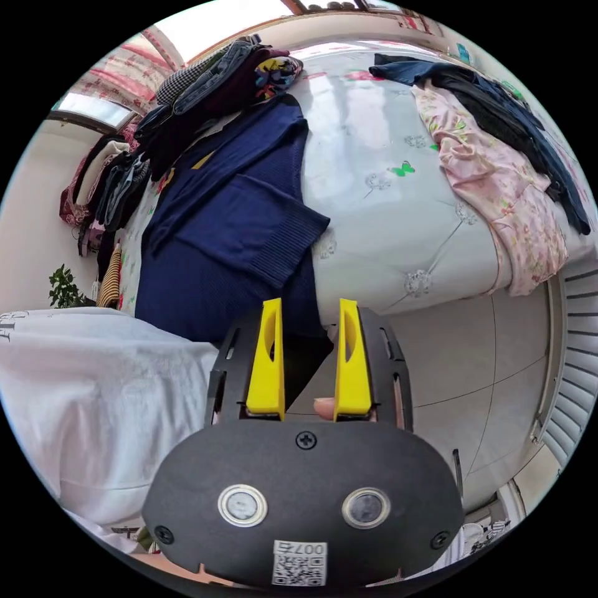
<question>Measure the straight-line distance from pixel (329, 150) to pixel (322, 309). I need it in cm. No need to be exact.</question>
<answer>22 centimetres.</answer>
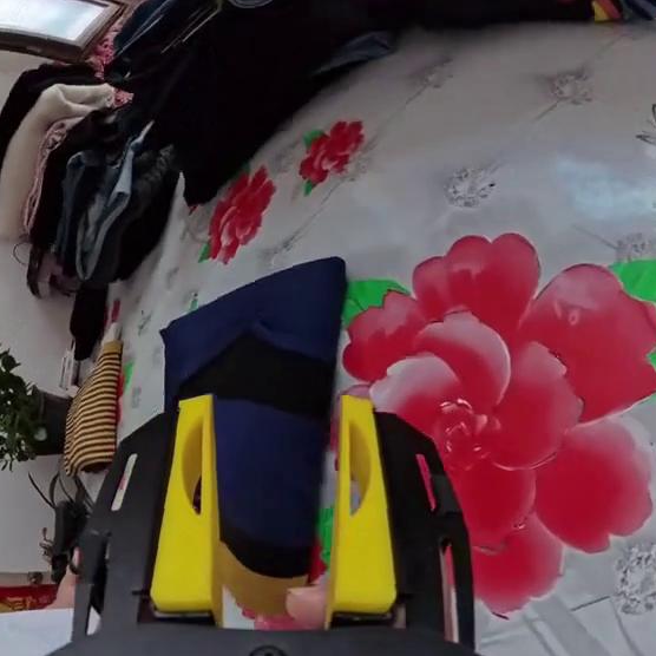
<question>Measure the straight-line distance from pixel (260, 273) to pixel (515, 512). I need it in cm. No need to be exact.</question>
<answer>28 centimetres.</answer>
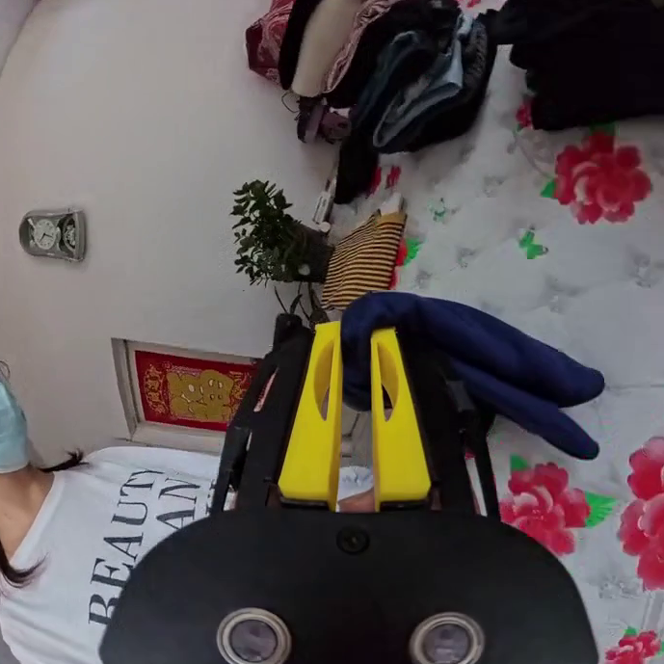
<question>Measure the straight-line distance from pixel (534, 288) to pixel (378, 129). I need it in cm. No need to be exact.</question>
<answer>47 centimetres.</answer>
